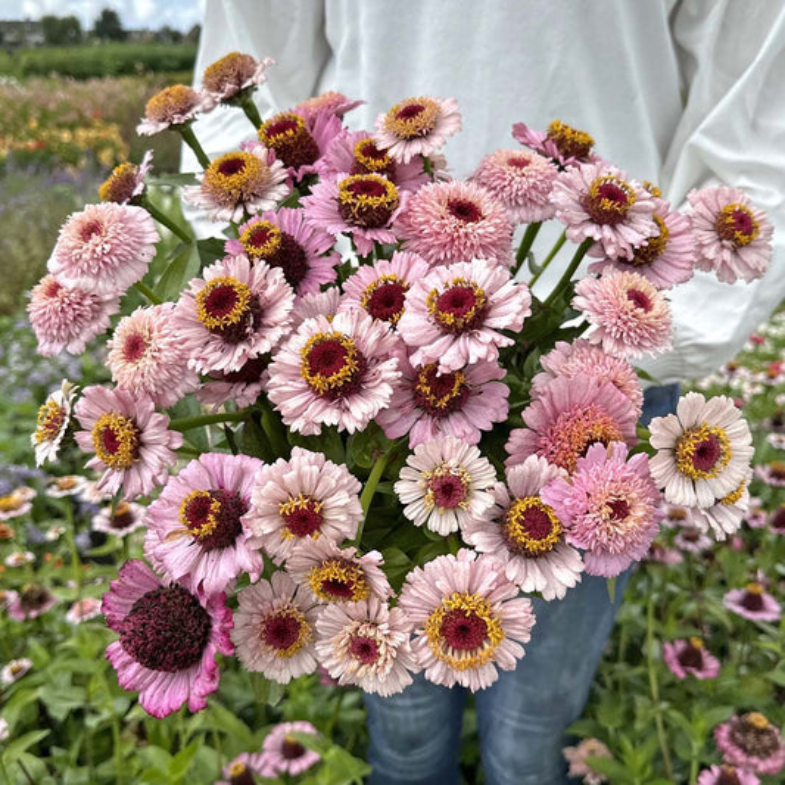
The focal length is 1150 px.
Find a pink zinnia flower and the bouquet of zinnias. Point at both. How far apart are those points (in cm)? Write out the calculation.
Pink zinnia flower: pixel (165, 639), depth: about 54.6 cm
Bouquet of zinnias: pixel (376, 389), depth: about 53.9 cm
Difference in the image plane: about 15.5 cm
Depth difference = 54.6 - 53.9 = 0.7 cm
Total distance = sqrt(difference in the image plane^2 + depth difference^2) = sqrt(15.5^2 + 0.7^2) = 15.5 cm
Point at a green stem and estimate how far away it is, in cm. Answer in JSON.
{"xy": [206, 420], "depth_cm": 59.9}
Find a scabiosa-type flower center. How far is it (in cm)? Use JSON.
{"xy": [167, 629], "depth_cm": 54.7}
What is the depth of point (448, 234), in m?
0.567
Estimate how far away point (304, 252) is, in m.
0.606
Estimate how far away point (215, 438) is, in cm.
67.6
